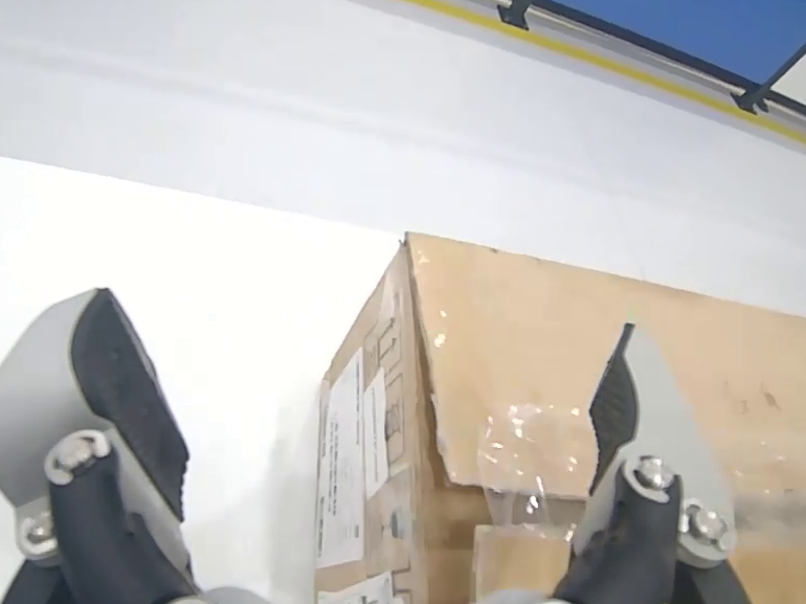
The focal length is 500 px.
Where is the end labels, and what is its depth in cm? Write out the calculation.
Position in the image: (356, 445)
Edges: (341, 563), (343, 369)
Apparent span = √((343 − 341)² + (563 − 369)²) = 194 px
Real span ≈ 10.0 cm
Depth = focal length × real span / apparent span = 500 × 10.0 / 194 = 25.8 cm
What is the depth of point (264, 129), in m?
1.353
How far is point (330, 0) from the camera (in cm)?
180.2
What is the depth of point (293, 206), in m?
1.239
